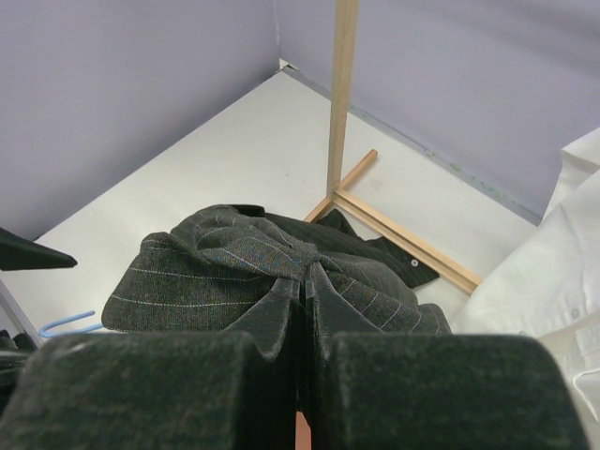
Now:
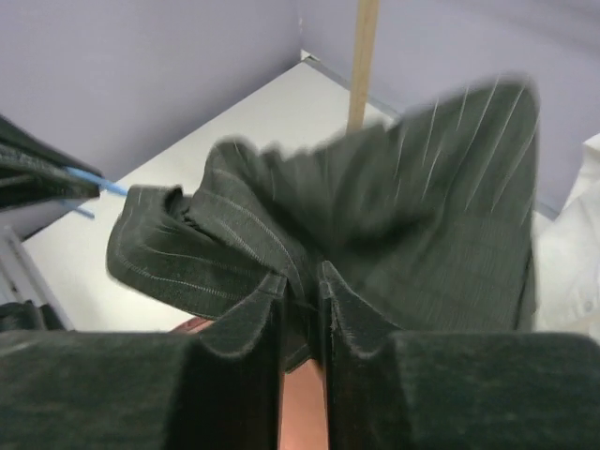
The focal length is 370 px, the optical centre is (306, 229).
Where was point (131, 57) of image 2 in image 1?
[104, 73]
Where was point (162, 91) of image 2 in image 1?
[138, 106]
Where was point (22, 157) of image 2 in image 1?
moved
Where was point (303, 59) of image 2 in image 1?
[281, 68]
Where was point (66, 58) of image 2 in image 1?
[34, 76]
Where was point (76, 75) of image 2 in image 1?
[46, 93]
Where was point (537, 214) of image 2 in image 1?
[519, 218]
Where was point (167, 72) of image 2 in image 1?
[142, 87]
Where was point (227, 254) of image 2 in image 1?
moved
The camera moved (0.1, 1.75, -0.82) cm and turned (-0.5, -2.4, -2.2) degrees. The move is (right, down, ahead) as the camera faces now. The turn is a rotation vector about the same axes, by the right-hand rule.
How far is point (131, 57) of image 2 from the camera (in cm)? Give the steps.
Match in image 1: (104, 73)
Lens distortion: small
Without the rotation = (104, 73) rotated by (0.5, 2.4, 2.2) degrees = (129, 65)
Shift in y = 65 - 57 = 8 px, too small to triangulate
Estimated depth ≈ 63.6 cm
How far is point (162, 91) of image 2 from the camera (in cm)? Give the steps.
Match in image 1: (138, 106)
Lens distortion: small
Without the rotation = (138, 106) rotated by (0.5, 2.4, 2.2) degrees = (161, 99)
Shift in y = 99 - 91 = 8 px, too small to triangulate
Estimated depth ≈ 71.9 cm
